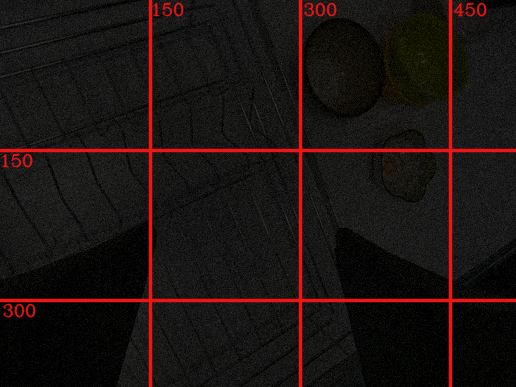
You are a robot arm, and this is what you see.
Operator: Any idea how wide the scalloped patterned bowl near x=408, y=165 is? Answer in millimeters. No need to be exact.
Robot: 76 millimetres.
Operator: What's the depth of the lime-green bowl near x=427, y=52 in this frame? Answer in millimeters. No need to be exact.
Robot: 419 millimetres.
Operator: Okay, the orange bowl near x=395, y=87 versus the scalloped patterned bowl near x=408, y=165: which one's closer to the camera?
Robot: The orange bowl.
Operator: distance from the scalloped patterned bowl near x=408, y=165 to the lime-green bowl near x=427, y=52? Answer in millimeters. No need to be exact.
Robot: 154 millimetres.
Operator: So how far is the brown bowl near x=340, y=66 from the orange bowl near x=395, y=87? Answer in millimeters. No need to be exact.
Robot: 75 millimetres.
